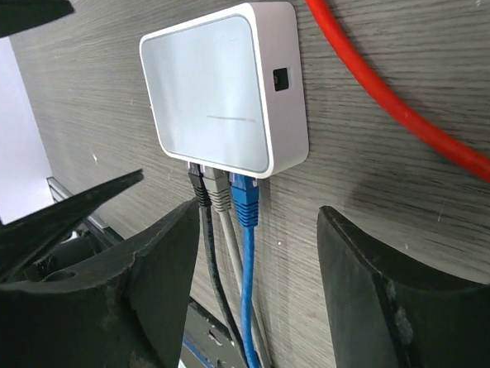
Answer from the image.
A grasp on the white plastic switch box requires a jaw opening of about 6.8 cm.
Relative to the camera, the white plastic switch box sits at a depth of 14.8 cm.
